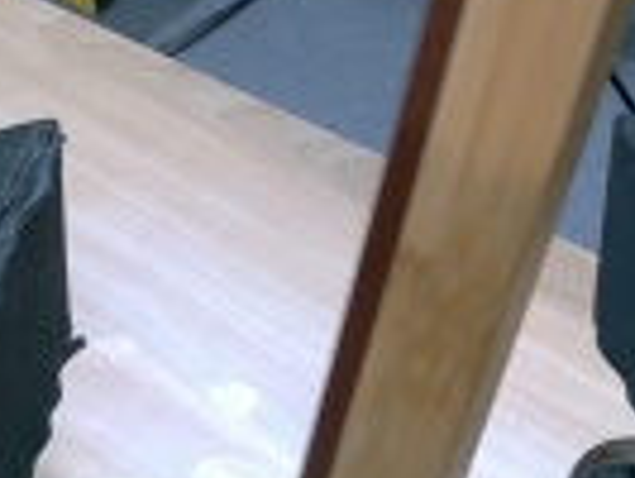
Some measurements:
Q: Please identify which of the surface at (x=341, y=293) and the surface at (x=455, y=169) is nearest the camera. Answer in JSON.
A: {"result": "surface at (x=455, y=169)"}
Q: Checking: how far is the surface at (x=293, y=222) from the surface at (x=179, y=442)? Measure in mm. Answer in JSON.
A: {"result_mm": 56}
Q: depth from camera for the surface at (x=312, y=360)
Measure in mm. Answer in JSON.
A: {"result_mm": 185}
